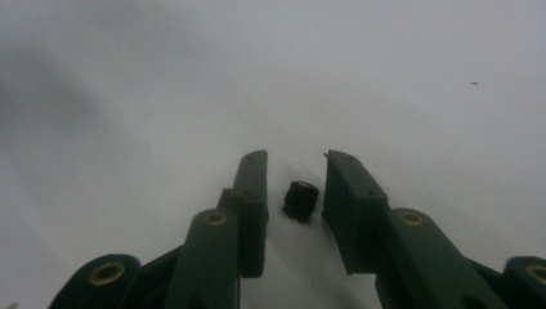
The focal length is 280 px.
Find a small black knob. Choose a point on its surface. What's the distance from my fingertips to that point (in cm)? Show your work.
Where the fingertips would meet: pixel (294, 175), depth ≈ 11.2 cm
Small black knob: pixel (303, 198), depth ≈ 10.6 cm
Forward = object depth - fingertip depth = 10.6 - 11.2 = -0.6 cm
Right of the fingertips ≈ 0.3 cm
Down from the fingertips ≈ 0.8 cm
Total distance = √(forward² + right² + down²) = √((-0.6)² + 0.3² + 0.8²) = 1.0 cm
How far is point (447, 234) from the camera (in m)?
0.10
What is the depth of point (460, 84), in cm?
14.1
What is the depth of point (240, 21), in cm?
17.1
